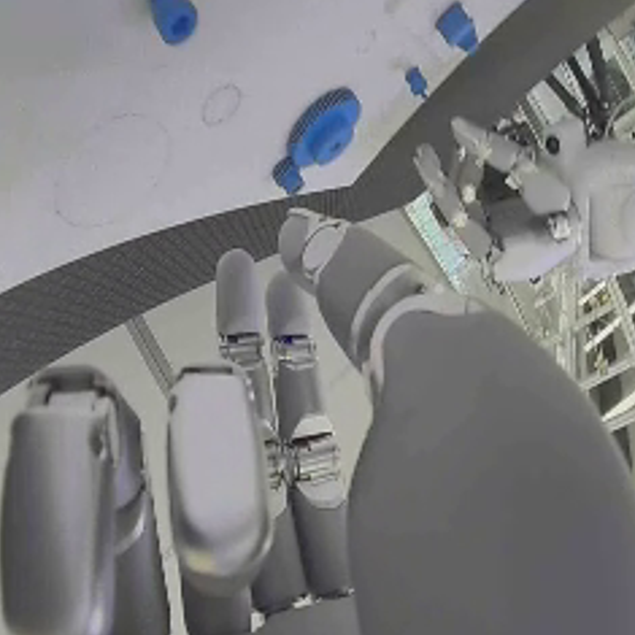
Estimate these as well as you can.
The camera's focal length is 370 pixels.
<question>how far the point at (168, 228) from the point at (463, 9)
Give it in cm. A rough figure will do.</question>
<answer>24</answer>
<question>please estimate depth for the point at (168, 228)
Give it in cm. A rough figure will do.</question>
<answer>25</answer>
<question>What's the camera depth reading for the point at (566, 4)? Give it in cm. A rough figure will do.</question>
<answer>30</answer>
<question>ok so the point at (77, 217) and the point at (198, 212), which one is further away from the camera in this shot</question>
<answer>point at (198, 212)</answer>
